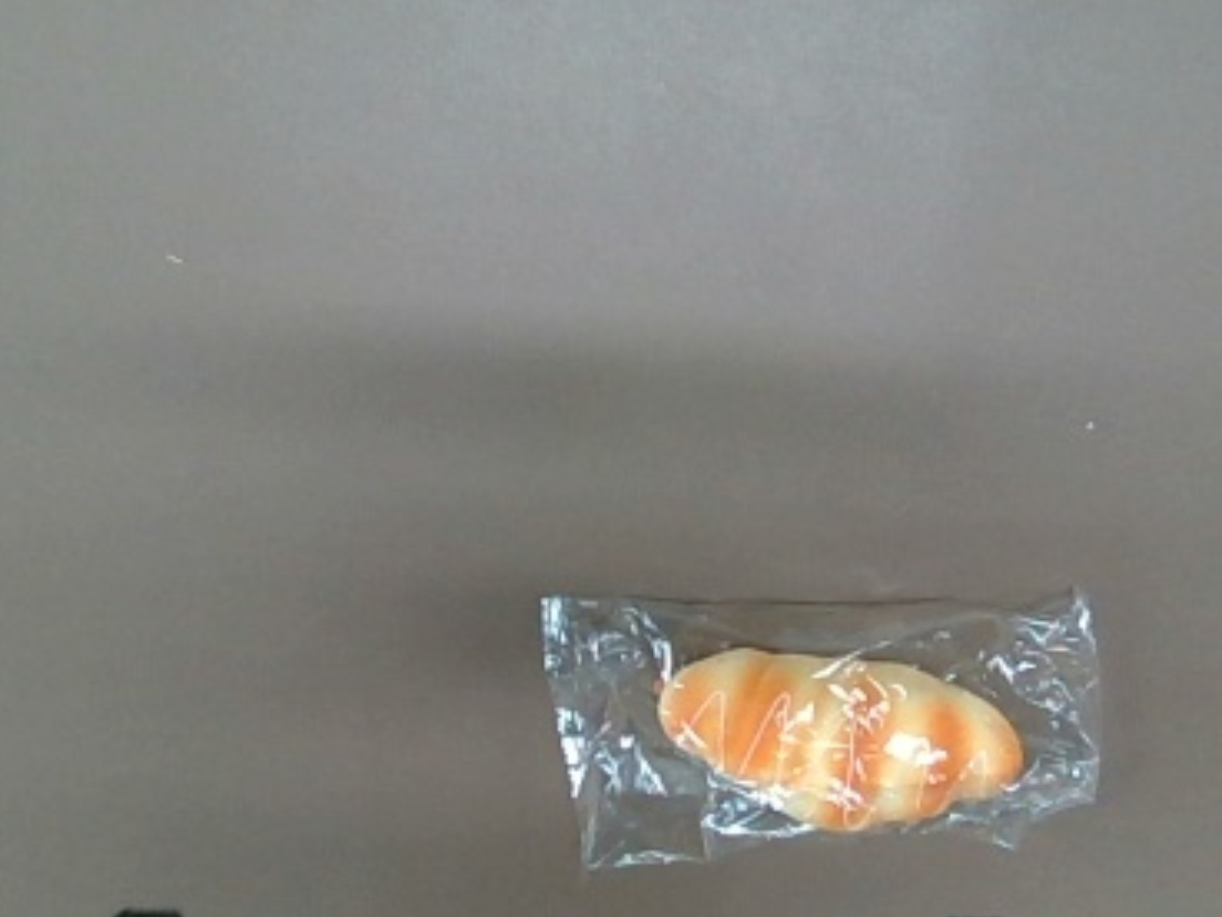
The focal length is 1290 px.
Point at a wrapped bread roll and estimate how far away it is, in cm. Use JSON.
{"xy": [835, 739], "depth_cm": 45.0}
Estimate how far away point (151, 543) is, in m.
0.473
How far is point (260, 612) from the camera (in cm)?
47.8
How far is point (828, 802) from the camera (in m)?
0.455
